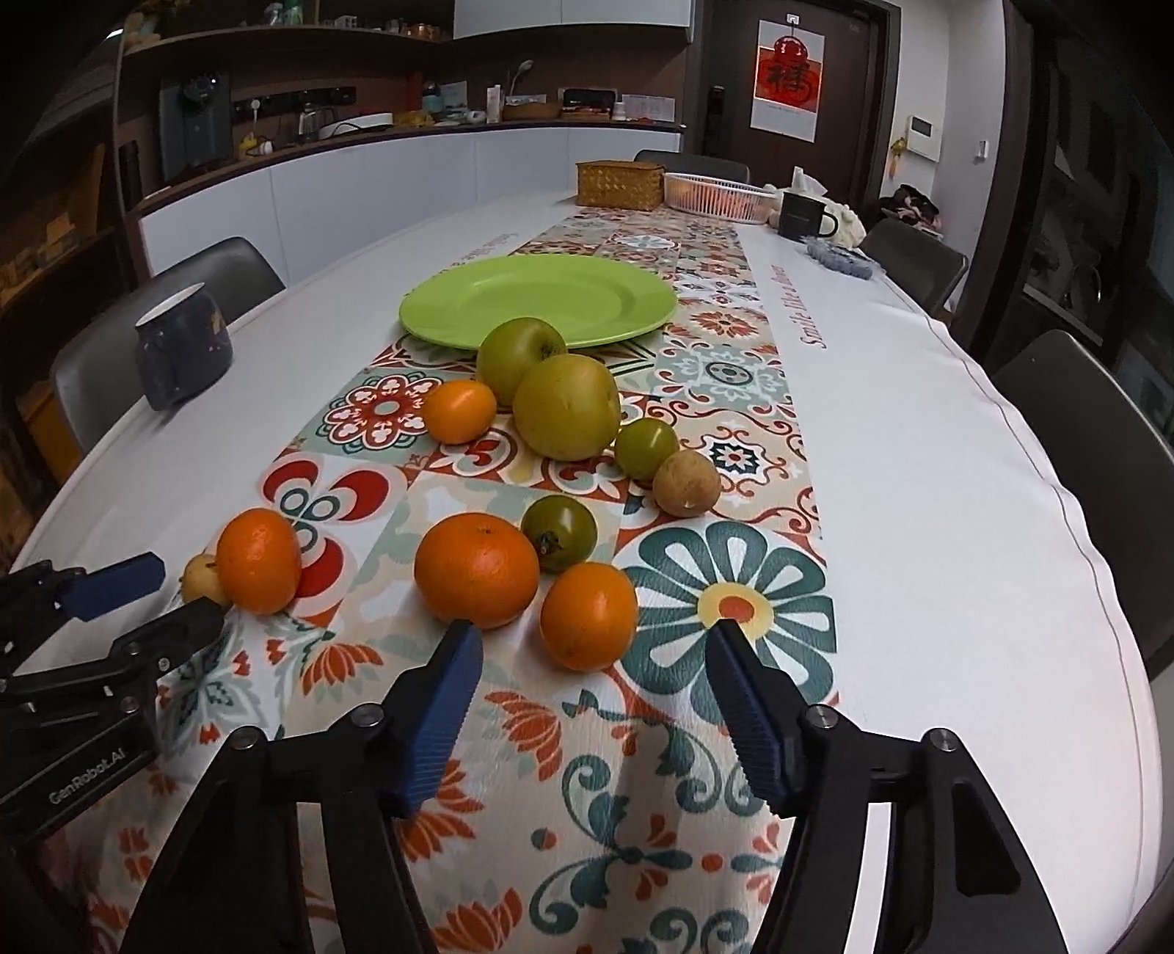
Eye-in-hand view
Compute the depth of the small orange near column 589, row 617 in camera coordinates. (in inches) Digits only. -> 5.3
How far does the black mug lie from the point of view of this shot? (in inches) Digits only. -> 26.6
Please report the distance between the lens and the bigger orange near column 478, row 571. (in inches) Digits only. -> 5.4
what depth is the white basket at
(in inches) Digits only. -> 28.7
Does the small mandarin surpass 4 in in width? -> No
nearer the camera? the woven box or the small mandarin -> small mandarin
